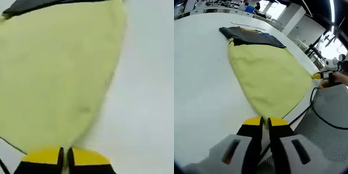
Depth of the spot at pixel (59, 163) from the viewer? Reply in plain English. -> Depth: 9 cm.
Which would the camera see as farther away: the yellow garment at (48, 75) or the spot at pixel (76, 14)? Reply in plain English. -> The spot at pixel (76, 14) is further.
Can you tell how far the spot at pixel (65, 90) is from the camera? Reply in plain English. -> It's 16 cm away.
